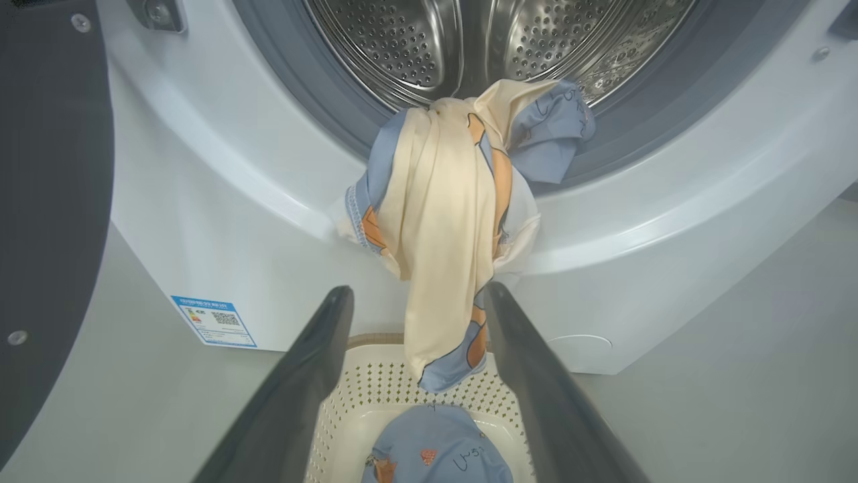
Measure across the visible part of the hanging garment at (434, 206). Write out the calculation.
Physical size ~ 12.0 cm
Edge pixels: (364, 173), (524, 249)
Apparent size = sqrt((524 - 364)**2 + (249 - 173)**2) = 177 px
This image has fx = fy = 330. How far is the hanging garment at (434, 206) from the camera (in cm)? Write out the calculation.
Depth = focal length * physical size / apparent size = 330 * 12.0 / 177 = 22.4 cm
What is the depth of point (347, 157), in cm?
23.0
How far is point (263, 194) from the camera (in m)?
0.240
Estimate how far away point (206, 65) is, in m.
0.185
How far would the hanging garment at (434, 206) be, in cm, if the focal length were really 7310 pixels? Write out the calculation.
Depth = focal length * physical size / apparent size = 7310 * 12.0 / 177 = 495.6 cm
